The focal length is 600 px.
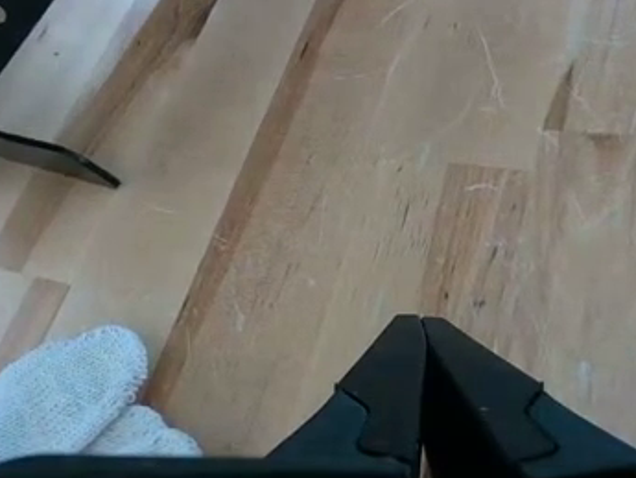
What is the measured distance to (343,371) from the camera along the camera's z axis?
14.7 cm

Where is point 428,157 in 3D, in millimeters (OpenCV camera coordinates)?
(31, -23, 166)

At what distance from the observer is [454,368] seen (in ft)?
0.26

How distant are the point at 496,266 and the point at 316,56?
0.10 meters

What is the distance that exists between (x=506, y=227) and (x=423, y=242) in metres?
0.02

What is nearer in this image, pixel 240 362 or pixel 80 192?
pixel 240 362

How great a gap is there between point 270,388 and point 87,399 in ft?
0.16

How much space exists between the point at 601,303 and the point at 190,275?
11.2 centimetres

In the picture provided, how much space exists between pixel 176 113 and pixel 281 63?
4.1cm

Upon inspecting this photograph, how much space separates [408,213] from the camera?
160 mm

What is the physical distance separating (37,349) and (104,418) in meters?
0.04

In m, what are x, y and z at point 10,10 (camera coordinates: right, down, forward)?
(-0.113, -0.084, 0.228)

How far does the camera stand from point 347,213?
16.8 centimetres

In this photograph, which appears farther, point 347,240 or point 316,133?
point 316,133

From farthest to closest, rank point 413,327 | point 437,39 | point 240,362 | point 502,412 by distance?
point 437,39 → point 240,362 → point 413,327 → point 502,412

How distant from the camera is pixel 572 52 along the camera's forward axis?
6.42 inches

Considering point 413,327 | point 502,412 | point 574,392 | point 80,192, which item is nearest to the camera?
point 502,412

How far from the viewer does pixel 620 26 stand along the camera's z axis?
16.1 cm

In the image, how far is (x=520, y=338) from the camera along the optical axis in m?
0.13

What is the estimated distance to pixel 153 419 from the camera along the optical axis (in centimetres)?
15.3

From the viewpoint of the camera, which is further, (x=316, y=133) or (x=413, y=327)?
(x=316, y=133)

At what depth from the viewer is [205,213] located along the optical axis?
0.616 feet

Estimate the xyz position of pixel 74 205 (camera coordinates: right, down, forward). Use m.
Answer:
(-0.083, -0.011, 0.212)
